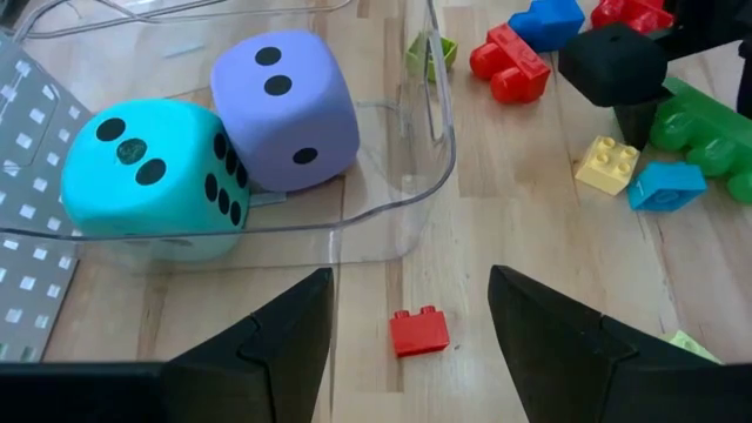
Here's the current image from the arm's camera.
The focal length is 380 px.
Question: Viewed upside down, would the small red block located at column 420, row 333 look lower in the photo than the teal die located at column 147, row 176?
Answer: no

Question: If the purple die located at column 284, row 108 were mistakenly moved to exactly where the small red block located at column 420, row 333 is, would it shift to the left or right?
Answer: right

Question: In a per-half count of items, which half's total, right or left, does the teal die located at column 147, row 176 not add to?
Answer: right

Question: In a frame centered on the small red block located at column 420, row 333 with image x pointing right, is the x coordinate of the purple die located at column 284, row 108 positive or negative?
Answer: negative

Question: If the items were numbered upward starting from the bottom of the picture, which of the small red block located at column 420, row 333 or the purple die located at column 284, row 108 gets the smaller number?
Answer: the small red block

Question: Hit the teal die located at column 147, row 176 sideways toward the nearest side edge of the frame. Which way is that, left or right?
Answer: left

